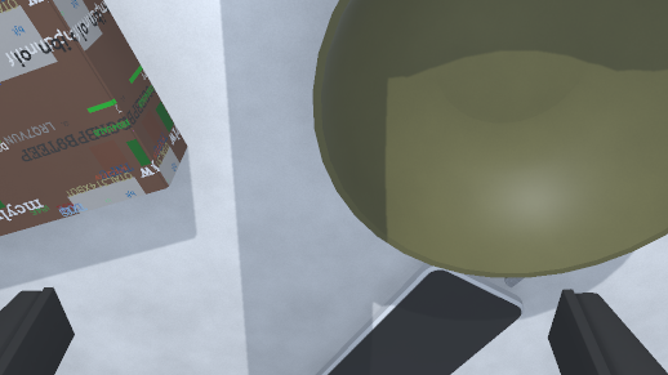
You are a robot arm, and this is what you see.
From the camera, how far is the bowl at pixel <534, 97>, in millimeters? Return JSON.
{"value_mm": 244}
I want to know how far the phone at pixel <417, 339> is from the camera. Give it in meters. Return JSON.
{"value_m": 0.335}
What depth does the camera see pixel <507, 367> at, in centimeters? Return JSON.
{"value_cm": 36.3}
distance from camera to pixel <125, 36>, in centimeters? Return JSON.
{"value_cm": 23.4}
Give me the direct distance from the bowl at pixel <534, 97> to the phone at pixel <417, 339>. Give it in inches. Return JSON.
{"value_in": 6.5}
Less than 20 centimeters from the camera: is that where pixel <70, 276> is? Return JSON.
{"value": false}
